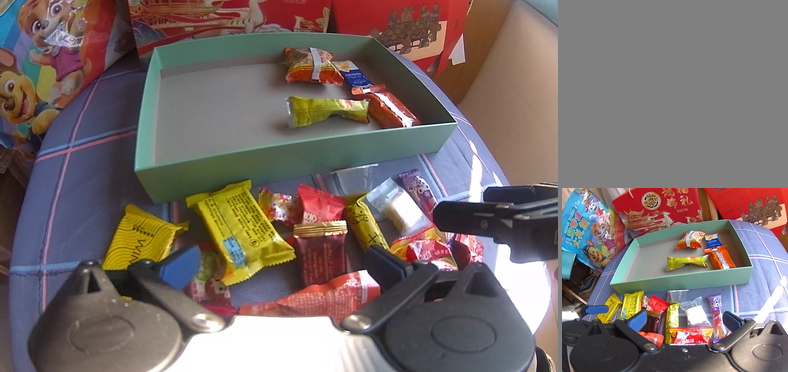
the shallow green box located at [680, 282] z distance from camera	26.6 centimeters
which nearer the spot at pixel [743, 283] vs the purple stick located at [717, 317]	the purple stick located at [717, 317]
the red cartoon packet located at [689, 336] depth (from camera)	19.3 centimeters
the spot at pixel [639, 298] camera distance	29.6 centimeters
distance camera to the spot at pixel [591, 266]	57.5 centimeters
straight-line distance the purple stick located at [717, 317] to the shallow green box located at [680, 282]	11.2 centimeters
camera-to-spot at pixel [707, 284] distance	26.1 centimeters
